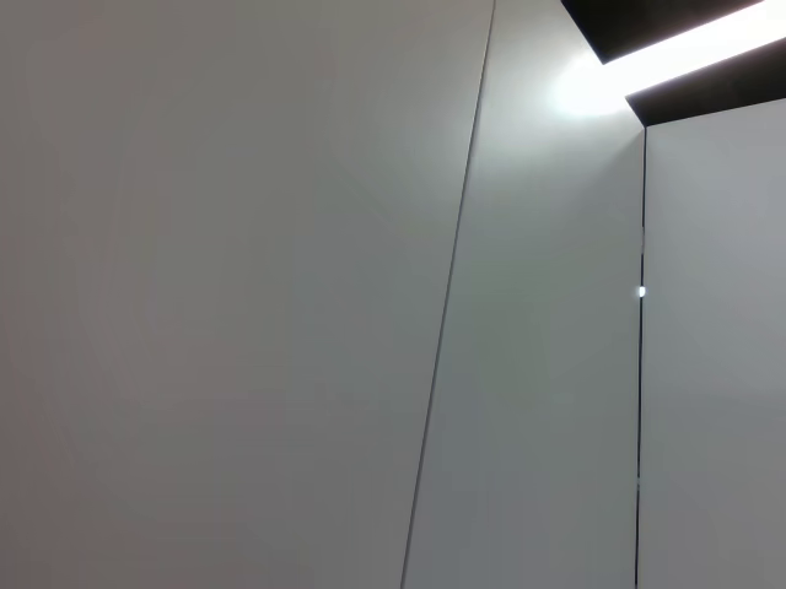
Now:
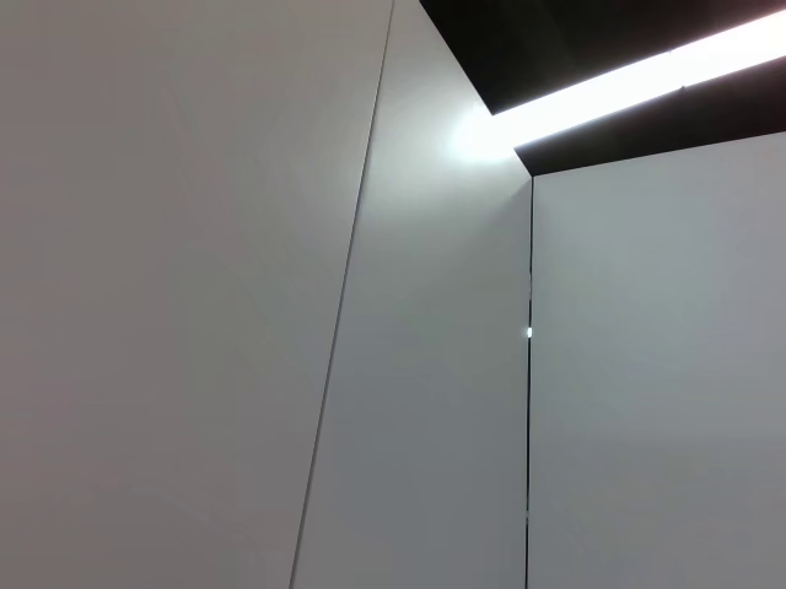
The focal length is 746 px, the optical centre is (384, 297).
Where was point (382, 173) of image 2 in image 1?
[491, 129]
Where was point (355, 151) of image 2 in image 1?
[465, 108]
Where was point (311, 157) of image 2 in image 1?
[423, 116]
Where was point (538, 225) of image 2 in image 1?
[651, 178]
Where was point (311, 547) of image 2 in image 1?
[428, 490]
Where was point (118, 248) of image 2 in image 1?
[251, 208]
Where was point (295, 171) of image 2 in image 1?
[408, 130]
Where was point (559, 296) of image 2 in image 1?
[673, 251]
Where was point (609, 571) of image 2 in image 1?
[724, 527]
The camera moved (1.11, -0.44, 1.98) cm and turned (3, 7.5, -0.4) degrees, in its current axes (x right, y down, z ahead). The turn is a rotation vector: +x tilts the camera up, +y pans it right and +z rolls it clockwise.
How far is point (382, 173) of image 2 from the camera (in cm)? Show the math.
Match in image 1: (491, 129)
Lens distortion: small
Without the rotation = (491, 129) rotated by (-3, -7.5, 0.4) degrees = (393, 172)
Shift in x = 393 - 382 = 11 px
Pixels from centre = 393 - 384 = 9 px
Depth = (focal length * move right - pixels from centre * move ahead) / shift = (746 * 1.11 - 9 * 1.98) / 11 = (828.06 - 17.82) / 11 = 810.24 / 11 = 73.7 cm
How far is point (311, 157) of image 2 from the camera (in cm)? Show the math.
Match in image 1: (423, 116)
Lens distortion: small
Without the rotation = (423, 116) rotated by (-3, -7.5, 0.4) degrees = (326, 157)
Shift in x = 326 - 311 = 15 px
Pixels from centre = 326 - 384 = -58 px
Depth = (focal length * move right - pixels from centre * move ahead) / shift = (746 * 1.11 - (-58) * 1.98) / 15 = (828.06 - (-114.84)) / 15 = 942.9 / 15 = 62.9 cm
